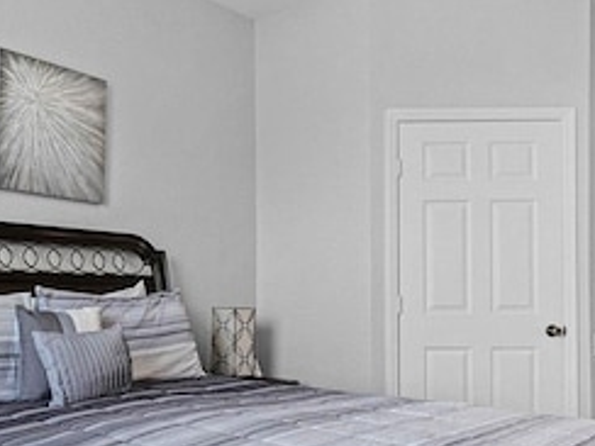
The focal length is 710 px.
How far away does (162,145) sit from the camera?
3.77 m

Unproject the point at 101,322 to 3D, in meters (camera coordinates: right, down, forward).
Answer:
(-0.76, 0.39, 2.66)

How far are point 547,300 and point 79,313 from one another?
2.67m

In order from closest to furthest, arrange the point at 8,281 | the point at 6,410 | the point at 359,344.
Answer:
the point at 6,410 → the point at 8,281 → the point at 359,344

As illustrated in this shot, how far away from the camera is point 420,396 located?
158 inches

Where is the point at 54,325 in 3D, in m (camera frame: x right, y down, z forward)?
(-0.84, 0.35, 2.35)

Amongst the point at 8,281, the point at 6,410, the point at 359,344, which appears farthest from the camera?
the point at 359,344

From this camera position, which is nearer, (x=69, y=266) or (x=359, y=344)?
(x=69, y=266)

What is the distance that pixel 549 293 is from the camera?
4191mm

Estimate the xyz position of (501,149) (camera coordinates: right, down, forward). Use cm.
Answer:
(105, -37, 427)

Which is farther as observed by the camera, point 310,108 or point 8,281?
point 310,108

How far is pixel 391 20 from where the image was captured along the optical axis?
4.22 m

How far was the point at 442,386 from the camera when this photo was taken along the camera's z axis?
407cm

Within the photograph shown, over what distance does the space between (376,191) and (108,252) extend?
1.53 metres

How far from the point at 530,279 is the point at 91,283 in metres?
2.39

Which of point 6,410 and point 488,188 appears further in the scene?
point 488,188

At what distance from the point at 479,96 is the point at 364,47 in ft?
2.23

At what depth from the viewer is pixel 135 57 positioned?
365 centimetres

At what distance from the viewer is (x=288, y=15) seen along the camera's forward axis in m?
4.43

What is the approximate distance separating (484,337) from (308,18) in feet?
6.71

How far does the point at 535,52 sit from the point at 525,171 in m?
0.65

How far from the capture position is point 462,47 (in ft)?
14.0

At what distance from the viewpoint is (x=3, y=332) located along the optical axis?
2.26 m
